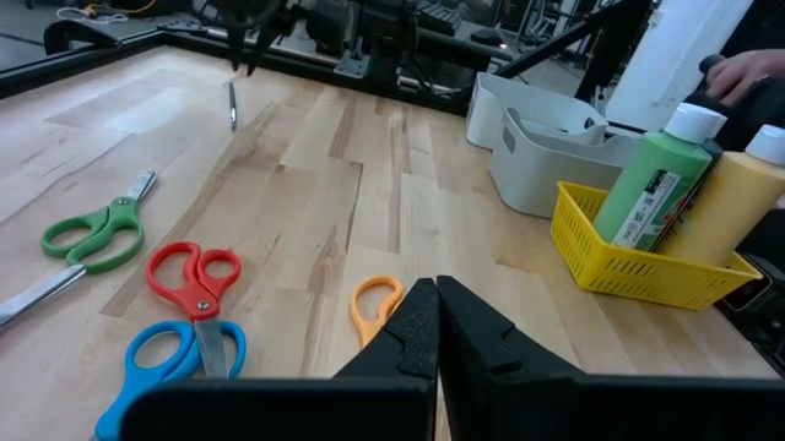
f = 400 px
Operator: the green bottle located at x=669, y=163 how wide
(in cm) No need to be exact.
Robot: 5
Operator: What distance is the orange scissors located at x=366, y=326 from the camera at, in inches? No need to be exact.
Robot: 10
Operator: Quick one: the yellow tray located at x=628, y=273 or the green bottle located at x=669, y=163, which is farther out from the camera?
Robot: yellow tray
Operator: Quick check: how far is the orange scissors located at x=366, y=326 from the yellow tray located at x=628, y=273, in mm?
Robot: 230
